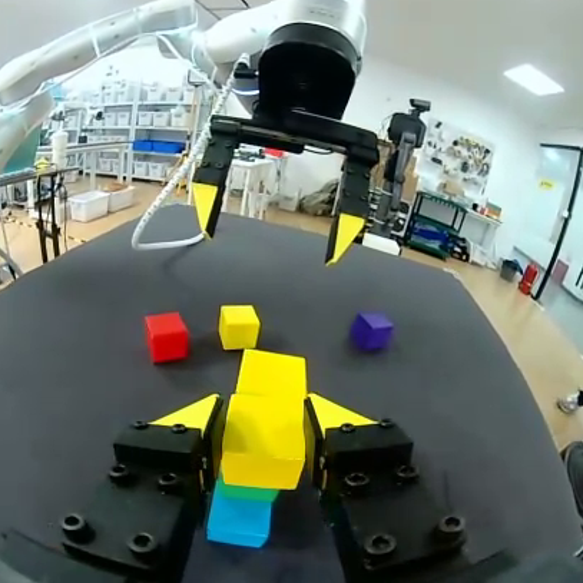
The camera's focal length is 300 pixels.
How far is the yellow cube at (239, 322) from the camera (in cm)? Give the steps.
Real size: about 4.0 cm
Edges: (239, 305), (239, 348)
Apparent size = 348 - 305 = 43 px
Depth = focal length * real size / apparent size = 300 * 4.0 / 43 = 27.9 cm
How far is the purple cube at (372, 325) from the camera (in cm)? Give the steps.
Real size: about 4.0 cm
Edges: (372, 312), (372, 350)
Apparent size = 350 - 312 = 38 px
Depth = focal length * real size / apparent size = 300 * 4.0 / 38 = 31.6 cm
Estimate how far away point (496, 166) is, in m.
3.384
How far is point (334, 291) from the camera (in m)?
0.416
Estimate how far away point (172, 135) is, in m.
4.005
